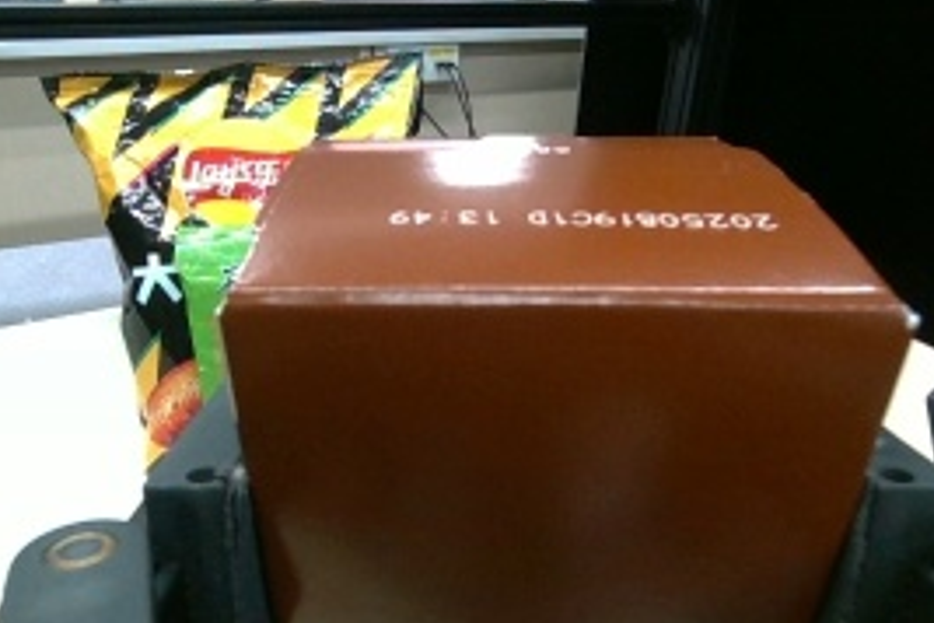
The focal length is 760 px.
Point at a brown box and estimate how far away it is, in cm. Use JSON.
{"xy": [568, 334], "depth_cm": 5.5}
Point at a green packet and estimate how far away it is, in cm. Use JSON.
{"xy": [211, 246], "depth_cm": 32.9}
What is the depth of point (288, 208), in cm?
6.6
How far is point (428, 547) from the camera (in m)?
0.066
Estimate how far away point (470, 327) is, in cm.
5.5
